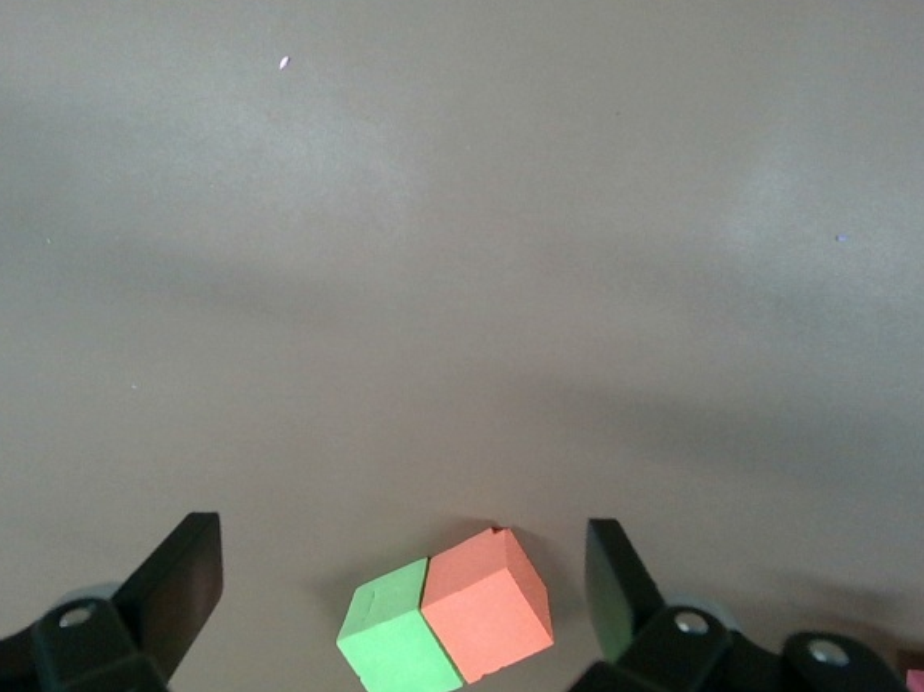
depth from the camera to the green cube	388 mm
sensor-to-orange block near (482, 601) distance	377 mm
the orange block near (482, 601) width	80 mm
